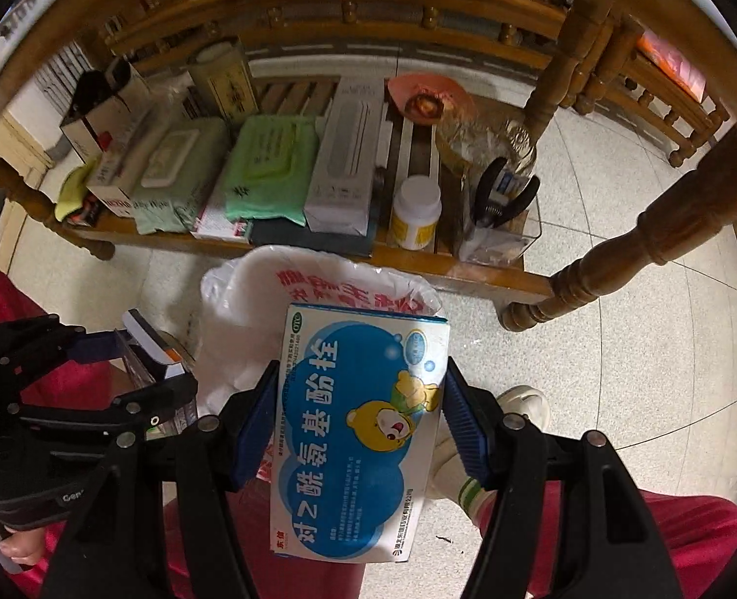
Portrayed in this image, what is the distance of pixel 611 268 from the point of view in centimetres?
23.1

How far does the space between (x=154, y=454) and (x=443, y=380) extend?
0.10m

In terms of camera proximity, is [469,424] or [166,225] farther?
[166,225]

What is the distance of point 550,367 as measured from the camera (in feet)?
1.57

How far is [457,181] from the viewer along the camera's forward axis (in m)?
0.37

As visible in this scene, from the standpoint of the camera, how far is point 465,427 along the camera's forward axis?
0.275 feet

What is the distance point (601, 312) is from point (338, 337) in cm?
64.7

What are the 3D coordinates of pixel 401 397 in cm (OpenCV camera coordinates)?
(1.2, 3.5, 10.3)

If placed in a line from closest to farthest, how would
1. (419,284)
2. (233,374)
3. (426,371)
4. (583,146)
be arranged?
(426,371) < (419,284) < (233,374) < (583,146)

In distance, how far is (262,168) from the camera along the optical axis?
30.2 centimetres

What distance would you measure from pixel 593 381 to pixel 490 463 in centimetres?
59.7

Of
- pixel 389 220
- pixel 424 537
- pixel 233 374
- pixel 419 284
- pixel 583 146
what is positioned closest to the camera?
pixel 419 284

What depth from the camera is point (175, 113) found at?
12.85 inches

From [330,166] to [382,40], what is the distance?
80.6 cm

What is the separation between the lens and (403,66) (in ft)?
2.28

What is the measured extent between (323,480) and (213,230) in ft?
1.08

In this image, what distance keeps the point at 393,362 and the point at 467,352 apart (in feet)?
1.37

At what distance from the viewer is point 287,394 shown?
101 mm

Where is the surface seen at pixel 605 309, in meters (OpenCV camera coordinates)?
(0.513, 0.027, 0.504)

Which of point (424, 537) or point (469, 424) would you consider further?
point (424, 537)

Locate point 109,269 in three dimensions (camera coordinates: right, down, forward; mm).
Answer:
(-621, -67, 522)

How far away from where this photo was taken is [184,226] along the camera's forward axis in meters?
0.32

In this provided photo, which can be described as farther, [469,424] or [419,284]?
[419,284]
